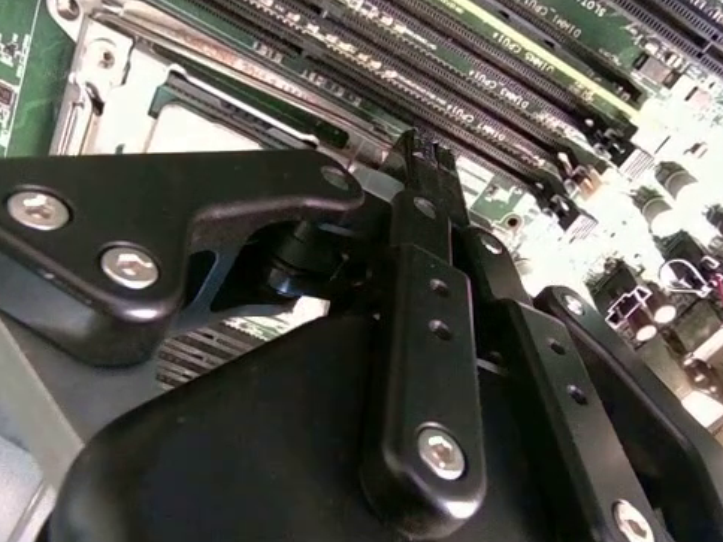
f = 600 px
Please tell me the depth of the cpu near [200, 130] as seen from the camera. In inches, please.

6.0 in

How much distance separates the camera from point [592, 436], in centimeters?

8.3 cm

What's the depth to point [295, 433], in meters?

0.070 m

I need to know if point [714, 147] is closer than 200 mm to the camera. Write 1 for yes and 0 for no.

1

